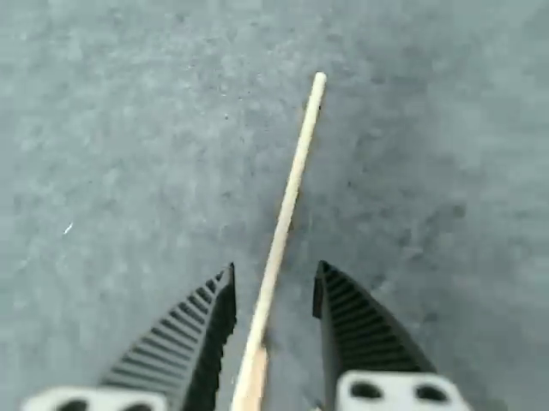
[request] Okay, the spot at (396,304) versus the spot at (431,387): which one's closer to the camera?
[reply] The spot at (431,387)
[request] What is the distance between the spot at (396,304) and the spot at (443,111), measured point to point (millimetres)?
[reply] Approx. 91 mm
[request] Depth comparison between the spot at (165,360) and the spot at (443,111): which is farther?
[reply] The spot at (443,111)
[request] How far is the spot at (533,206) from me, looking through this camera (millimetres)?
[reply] Approx. 167 mm
